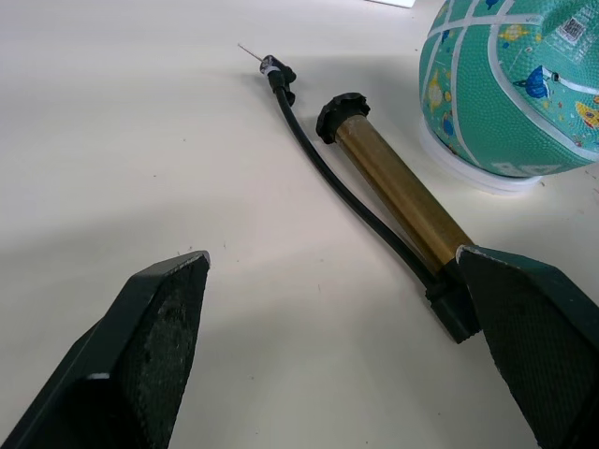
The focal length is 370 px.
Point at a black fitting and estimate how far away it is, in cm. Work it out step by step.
Location: (343, 107)
Edge pixels: (317, 132), (363, 96)
Span in pixels = √((363 - 317)² + (132 - 96)²) = 58 px
Actual span ≈ 4.2 cm
Distance from the camera = focal length · actual span / span in pixels = 370 · 4.2 / 58 = 26.8 cm
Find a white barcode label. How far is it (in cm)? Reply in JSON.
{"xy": [573, 28], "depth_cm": 20.6}
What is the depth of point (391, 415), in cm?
15.8
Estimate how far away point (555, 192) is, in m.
0.313
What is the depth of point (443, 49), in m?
0.252
